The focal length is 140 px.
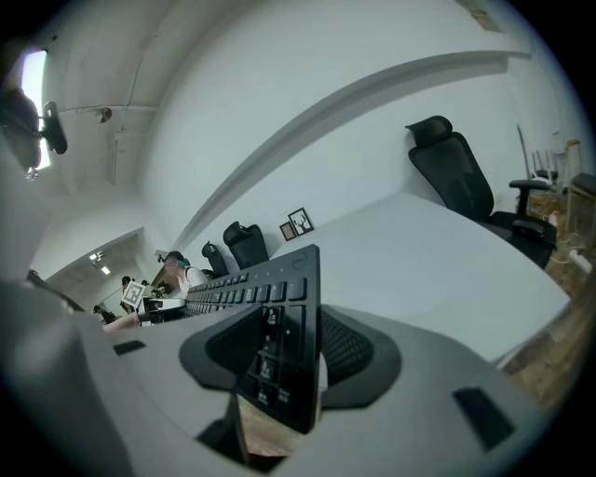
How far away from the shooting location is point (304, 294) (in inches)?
4.00

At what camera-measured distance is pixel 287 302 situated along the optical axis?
10.6cm

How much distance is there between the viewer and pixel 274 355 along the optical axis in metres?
0.092

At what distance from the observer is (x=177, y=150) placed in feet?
2.483

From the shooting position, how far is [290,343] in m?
0.091

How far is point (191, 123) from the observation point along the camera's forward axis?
0.629m

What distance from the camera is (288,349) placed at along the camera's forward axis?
0.292 ft

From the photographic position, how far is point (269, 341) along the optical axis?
0.097m

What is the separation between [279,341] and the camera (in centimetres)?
9.5
